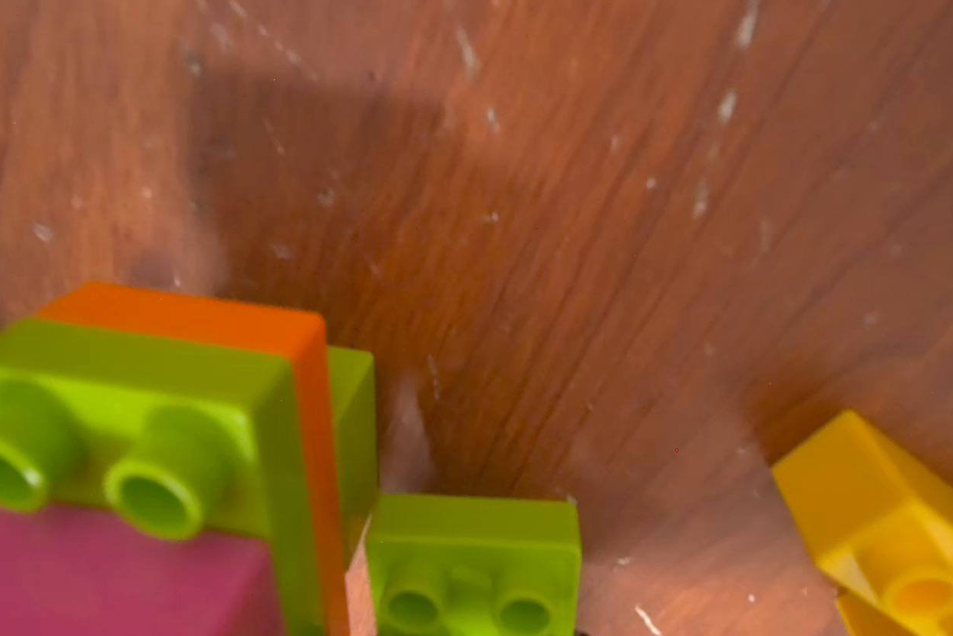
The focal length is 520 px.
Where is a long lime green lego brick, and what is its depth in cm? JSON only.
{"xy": [351, 366], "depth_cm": 8.1}
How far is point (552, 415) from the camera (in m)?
0.089
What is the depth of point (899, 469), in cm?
7.2
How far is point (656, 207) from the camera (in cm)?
7.0
